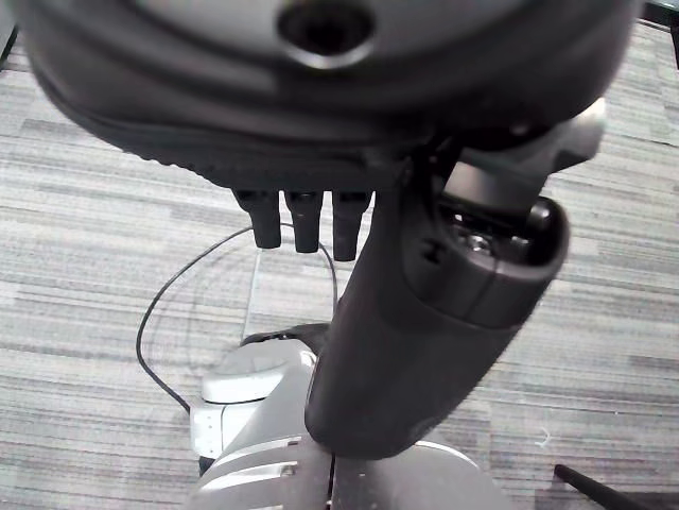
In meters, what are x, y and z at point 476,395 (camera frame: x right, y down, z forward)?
(0.269, 0.251, 0.613)

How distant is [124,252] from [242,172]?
65.8 centimetres

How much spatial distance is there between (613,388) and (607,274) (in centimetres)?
24.2

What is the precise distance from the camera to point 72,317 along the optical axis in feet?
1.859

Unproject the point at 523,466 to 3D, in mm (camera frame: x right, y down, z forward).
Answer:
(350, 378, 595)

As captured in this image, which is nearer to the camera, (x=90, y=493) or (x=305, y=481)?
(x=305, y=481)

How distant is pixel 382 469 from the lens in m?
0.150

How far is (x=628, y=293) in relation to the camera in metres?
0.702

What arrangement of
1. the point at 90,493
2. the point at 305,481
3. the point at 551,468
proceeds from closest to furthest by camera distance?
1. the point at 305,481
2. the point at 90,493
3. the point at 551,468

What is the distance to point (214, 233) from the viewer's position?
24.84 inches

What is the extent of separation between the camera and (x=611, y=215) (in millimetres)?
742

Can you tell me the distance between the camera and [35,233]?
23.31 inches

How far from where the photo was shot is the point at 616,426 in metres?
0.634

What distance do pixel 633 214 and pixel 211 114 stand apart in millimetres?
1014

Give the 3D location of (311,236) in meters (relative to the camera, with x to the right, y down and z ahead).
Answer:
(-0.012, -0.013, 0.142)

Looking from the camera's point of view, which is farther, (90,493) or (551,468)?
(551,468)

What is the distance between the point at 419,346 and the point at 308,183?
50 millimetres

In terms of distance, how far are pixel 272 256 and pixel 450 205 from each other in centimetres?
58.8

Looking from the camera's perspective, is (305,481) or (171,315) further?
(171,315)

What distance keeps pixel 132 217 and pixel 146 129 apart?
0.678 meters

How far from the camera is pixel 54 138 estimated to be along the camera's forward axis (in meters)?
0.638

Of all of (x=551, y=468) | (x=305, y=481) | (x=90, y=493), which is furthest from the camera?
(x=551, y=468)

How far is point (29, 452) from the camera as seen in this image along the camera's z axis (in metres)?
0.512
